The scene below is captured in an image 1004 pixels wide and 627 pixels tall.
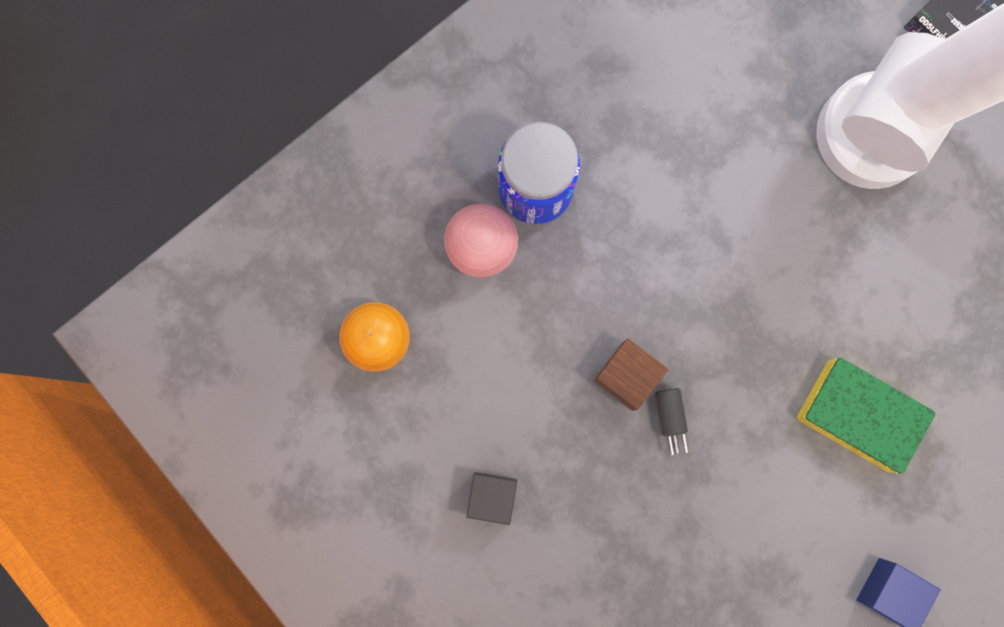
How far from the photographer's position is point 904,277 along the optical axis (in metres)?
0.993

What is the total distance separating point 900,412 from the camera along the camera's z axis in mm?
945

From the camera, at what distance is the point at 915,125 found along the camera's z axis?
0.867 meters

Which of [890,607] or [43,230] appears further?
[43,230]

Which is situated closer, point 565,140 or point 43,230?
point 565,140

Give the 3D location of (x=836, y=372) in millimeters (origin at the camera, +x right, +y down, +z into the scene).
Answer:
(298, 53, 949)

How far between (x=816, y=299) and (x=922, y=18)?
27.9cm

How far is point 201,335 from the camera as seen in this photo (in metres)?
0.989

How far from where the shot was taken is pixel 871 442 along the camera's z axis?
37.11 inches

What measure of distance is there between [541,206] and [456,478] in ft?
0.854

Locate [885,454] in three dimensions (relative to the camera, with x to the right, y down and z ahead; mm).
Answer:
(339, 124, 941)

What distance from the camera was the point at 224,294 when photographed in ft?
3.257

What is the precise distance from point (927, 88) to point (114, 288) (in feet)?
2.378

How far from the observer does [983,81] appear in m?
0.755

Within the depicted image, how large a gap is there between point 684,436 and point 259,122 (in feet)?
3.352

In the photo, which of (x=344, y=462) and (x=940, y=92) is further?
(x=344, y=462)

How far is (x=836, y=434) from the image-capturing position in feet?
3.095
